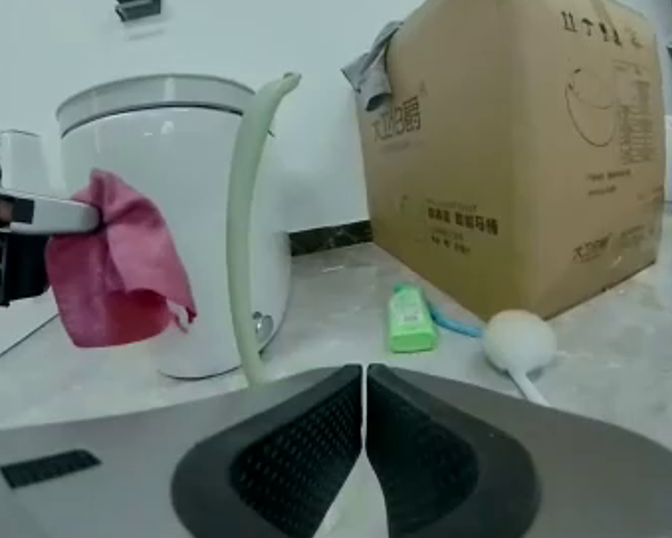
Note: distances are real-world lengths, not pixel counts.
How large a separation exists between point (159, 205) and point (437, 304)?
0.566 metres

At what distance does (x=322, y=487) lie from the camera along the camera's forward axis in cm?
9.3

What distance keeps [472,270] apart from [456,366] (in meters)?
0.204

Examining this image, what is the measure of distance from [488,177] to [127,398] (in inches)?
29.34

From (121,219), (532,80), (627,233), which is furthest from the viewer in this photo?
(627,233)

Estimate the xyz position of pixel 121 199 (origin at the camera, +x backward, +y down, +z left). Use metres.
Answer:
(-0.232, -0.055, 0.189)

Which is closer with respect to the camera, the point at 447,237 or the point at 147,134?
the point at 147,134

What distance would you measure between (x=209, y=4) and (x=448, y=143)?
1067mm

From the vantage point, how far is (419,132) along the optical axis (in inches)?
24.03

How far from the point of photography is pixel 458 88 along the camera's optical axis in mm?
440

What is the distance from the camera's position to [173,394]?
490mm

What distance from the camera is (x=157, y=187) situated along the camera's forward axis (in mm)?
365

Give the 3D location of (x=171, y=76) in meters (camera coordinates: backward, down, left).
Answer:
(-0.321, -0.242, 0.222)

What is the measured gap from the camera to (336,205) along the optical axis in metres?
1.163

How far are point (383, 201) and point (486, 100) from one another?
0.577 m

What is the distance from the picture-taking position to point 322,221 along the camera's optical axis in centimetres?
117.5

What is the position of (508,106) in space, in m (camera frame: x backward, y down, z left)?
(-0.360, -0.239, -0.256)

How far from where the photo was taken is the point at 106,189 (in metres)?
0.227

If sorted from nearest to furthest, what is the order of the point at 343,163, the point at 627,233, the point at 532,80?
the point at 532,80 → the point at 627,233 → the point at 343,163

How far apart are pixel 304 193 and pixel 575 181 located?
917 mm

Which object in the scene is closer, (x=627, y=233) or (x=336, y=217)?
(x=627, y=233)

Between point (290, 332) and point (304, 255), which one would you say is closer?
point (290, 332)

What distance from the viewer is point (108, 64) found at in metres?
0.836
